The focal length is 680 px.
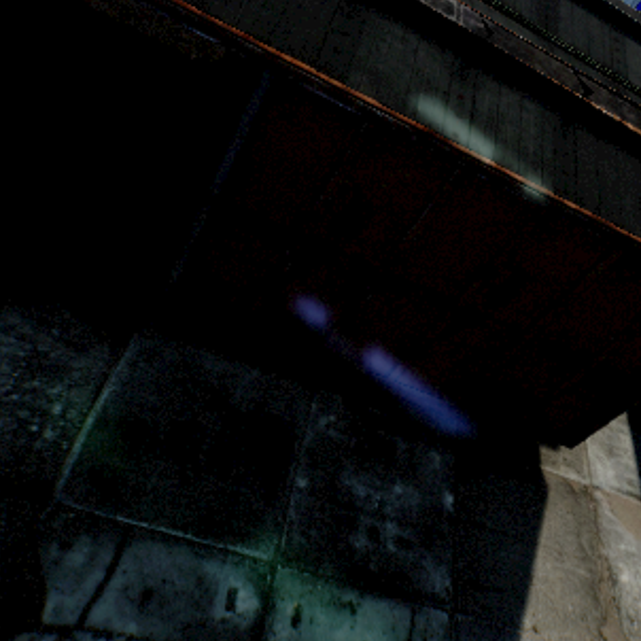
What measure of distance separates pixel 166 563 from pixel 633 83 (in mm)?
7581

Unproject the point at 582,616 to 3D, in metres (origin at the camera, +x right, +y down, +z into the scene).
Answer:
(2.96, 3.25, 7.56)

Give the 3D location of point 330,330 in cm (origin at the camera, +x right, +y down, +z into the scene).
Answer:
(16, 6, 738)

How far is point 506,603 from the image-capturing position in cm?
730

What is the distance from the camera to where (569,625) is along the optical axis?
7.45 m

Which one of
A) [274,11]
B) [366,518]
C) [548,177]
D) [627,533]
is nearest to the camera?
[274,11]

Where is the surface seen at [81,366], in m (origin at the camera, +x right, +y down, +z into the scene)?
(-2.16, 0.36, 7.01)

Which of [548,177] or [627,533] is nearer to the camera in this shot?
[548,177]

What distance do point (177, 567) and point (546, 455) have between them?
4.74 metres

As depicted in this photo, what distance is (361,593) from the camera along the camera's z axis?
22.3 feet

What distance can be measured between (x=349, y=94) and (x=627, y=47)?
18.4ft

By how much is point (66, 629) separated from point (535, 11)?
26.1 feet

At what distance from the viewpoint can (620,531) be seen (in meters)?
8.46

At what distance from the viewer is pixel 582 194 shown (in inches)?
224

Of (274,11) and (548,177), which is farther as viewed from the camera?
(548,177)

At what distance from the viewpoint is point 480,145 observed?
17.8 feet

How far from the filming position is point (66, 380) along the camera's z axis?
6883mm

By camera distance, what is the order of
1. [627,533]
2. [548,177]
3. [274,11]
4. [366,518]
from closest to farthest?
1. [274,11]
2. [548,177]
3. [366,518]
4. [627,533]

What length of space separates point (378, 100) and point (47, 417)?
403cm

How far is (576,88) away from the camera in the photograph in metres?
6.21

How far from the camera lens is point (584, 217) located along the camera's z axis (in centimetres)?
560

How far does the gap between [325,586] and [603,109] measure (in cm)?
529
